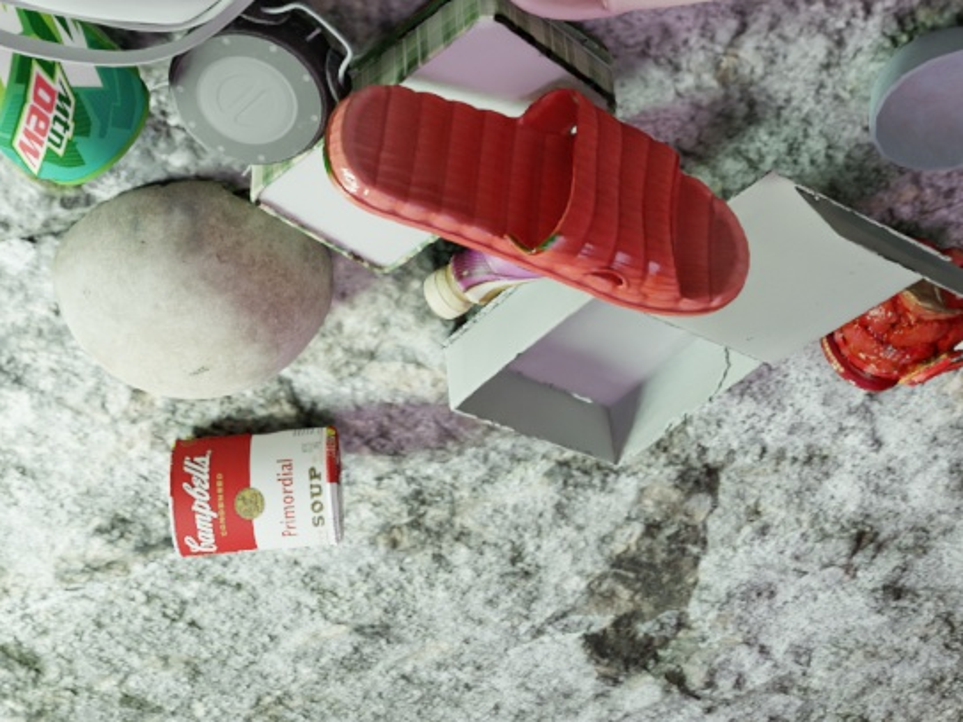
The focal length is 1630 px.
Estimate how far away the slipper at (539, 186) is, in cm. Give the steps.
Opposite edges: (339, 105), (749, 258)
Physical span across the line of sight ~ 23.6 cm
Span in pixels = sqrt((749 - 339)**2 + (258 - 105)**2) = 438 px
Distance from the camera = focal length * physical span / span in pixels = 1630 * 23.6 / 438 = 87.8 cm
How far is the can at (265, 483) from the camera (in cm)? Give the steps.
Opposite edges: (169, 491), (340, 491)
Physical span across the line of sight ~ 12.5 cm
Span in pixels = 340 - 169 = 171 px
Distance from the camera = focal length * physical span / span in pixels = 1630 * 12.5 / 171 = 119.2 cm
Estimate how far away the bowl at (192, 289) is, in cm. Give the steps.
Opposite edges: (52, 287), (333, 287)
Physical span across the line of sight ~ 17.7 cm
Span in pixels = 333 - 52 = 281 px
Distance from the camera = focal length * physical span / span in pixels = 1630 * 17.7 / 281 = 102.7 cm
